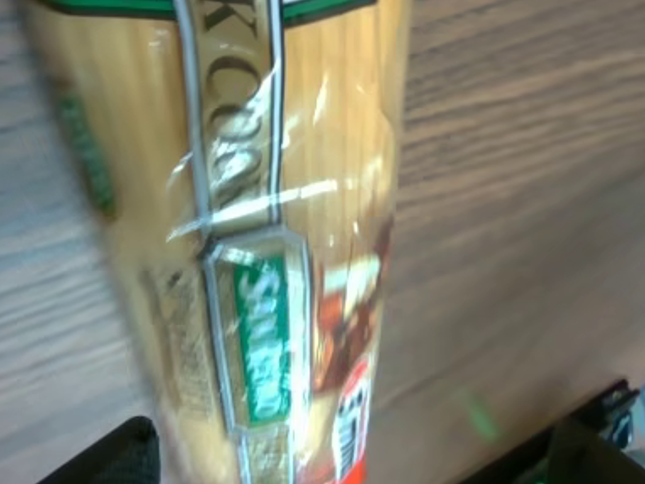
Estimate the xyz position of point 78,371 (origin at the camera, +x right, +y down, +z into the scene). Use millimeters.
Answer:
(-78, 42, 178)

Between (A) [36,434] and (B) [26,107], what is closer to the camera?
(B) [26,107]

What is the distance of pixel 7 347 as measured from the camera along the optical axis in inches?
6.31

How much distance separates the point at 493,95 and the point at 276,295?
114 millimetres

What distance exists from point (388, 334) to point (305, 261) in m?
0.131

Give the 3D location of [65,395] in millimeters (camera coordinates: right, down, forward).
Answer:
(-84, 50, 181)

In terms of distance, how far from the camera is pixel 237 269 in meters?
0.129

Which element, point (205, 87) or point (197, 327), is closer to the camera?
point (205, 87)

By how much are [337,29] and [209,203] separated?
44 millimetres

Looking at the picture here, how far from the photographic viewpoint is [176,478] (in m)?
0.241

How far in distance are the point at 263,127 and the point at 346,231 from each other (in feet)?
0.132

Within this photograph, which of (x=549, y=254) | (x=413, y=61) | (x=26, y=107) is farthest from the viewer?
(x=549, y=254)

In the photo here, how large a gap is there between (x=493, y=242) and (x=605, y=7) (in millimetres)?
106

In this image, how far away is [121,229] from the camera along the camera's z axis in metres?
0.127

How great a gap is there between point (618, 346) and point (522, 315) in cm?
18.6

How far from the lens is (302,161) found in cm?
11.7

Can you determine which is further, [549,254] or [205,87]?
[549,254]

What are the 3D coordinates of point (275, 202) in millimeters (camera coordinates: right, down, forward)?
(-10, -9, 121)

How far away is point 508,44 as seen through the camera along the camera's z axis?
0.185 metres

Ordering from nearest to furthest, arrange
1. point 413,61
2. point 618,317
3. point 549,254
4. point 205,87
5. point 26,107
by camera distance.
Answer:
point 205,87
point 26,107
point 413,61
point 549,254
point 618,317

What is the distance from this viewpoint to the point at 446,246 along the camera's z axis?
236mm

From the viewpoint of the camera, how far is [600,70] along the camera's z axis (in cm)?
21.8

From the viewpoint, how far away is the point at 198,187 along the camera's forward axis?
11.4 centimetres
